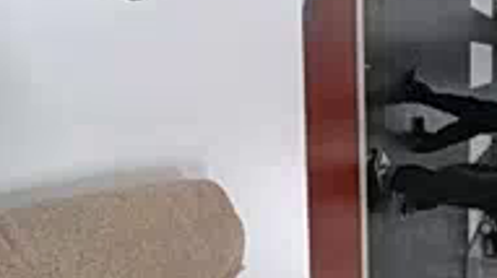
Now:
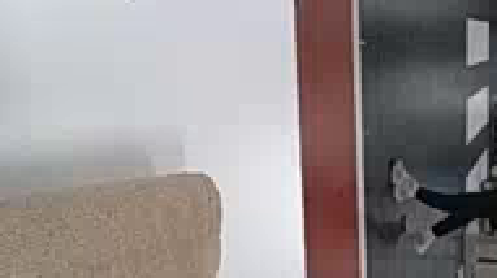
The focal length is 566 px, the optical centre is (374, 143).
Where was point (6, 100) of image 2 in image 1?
[25, 151]
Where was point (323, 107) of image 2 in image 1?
[327, 131]
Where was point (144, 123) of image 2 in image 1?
[156, 167]
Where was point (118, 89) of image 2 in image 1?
[132, 135]
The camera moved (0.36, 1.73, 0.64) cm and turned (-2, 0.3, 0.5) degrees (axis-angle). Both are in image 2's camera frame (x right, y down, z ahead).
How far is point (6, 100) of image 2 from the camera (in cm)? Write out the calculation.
Match in image 1: (25, 151)
Lens distortion: small
Corrected for the turn = (25, 151) rotated by (2, -0.3, -0.5) degrees = (21, 134)
Shift in y = 134 - 100 = 34 px
Pixels from centre = 134 - 143 = -9 px
Depth = (focal length * move down - pixels from centre * move ahead) / shift = (566 * 1.73 - (-9) * 0.64) / 34 = (979.18 - (-5.76)) / 34 = 984.94 / 34 = 29.0 cm
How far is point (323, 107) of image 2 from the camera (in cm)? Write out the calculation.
Match in image 1: (327, 131)
Lens distortion: small
Corrected for the turn = (327, 131) rotated by (2, -0.3, -0.5) degrees = (324, 112)
Shift in y = 112 - 107 = 5 px, too small to triangulate
Depth by eye ~ 280.3 cm
